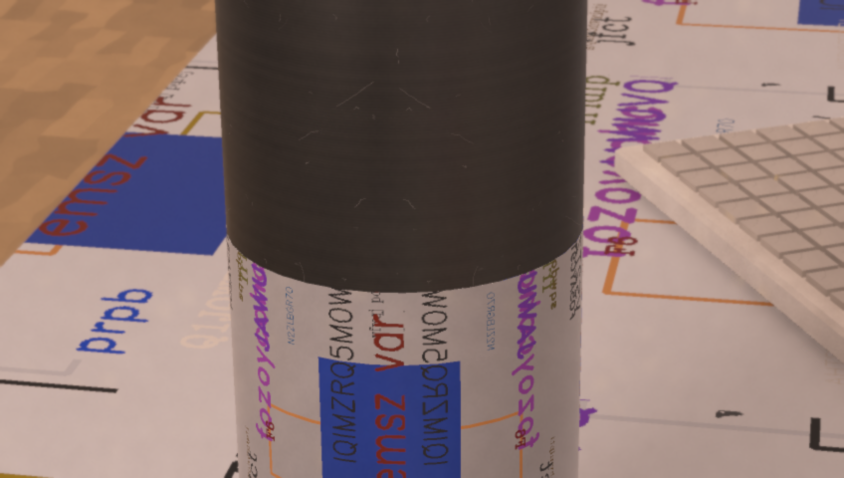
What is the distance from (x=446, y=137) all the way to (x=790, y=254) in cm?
40.0

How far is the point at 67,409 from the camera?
762 mm

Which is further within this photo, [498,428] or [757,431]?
[757,431]

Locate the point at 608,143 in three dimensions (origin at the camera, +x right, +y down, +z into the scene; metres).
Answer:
(0.089, -0.045, 1.004)

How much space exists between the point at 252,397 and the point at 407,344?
1.97 inches

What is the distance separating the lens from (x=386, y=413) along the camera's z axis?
0.493 meters

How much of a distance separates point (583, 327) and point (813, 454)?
0.125 meters

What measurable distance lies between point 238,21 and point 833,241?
1.419ft

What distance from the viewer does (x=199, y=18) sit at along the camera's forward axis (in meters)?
3.359

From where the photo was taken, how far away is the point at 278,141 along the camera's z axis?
47.6 cm

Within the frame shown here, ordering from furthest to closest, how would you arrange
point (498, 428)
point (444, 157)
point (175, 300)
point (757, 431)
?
point (175, 300) → point (757, 431) → point (498, 428) → point (444, 157)

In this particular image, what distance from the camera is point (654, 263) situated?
0.875 meters

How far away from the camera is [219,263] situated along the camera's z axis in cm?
88.0

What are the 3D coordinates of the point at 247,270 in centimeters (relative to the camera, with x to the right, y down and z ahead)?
(-4.1, 0.7, 50.0)

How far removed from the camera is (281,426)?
1.664ft

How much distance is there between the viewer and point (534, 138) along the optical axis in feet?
1.569

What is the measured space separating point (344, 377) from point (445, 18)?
90mm

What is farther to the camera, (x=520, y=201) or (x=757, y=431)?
(x=757, y=431)

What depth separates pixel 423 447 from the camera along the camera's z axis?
49.6cm

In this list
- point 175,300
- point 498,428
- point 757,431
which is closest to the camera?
point 498,428

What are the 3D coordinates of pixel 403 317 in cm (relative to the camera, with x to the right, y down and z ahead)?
(-0.4, 1.8, 48.2)

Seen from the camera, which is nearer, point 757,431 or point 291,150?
point 291,150

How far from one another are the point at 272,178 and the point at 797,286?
38.4cm
